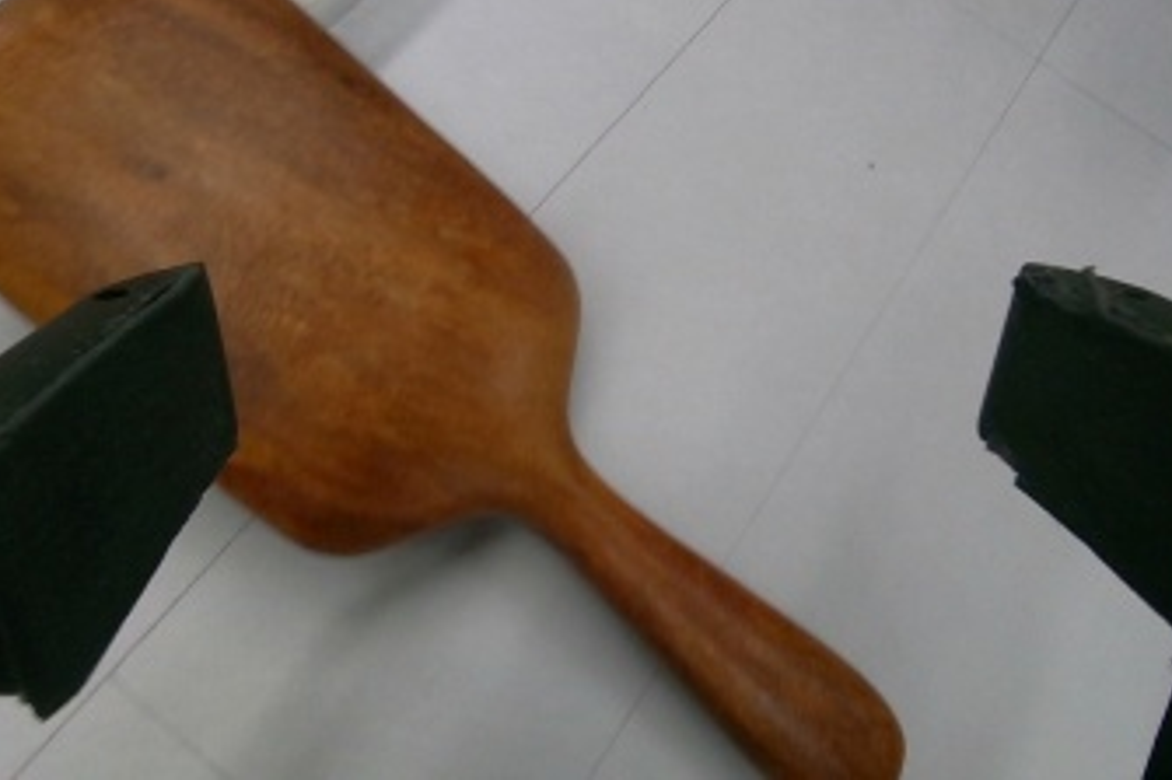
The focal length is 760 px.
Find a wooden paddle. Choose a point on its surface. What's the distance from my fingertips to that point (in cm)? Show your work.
Where the fingertips would meet: at (593, 327), depth ≈ 10.8 cm
Wooden paddle: at (309, 292), depth ≈ 14.1 cm
Ahead = object depth - fingertip depth = 14.1 - 10.8 = 3.3 cm
Right of the fingertips ≈ -5.1 cm
Down from the fingertips ≈ -0.8 cm
Total distance = √(ahead² + right² + down²) = √(3.3² + (-5.1)² + (-0.8)²) = 6.1 cm
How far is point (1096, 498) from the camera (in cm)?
7.6
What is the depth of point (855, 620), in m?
0.182
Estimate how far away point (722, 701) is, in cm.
15.4
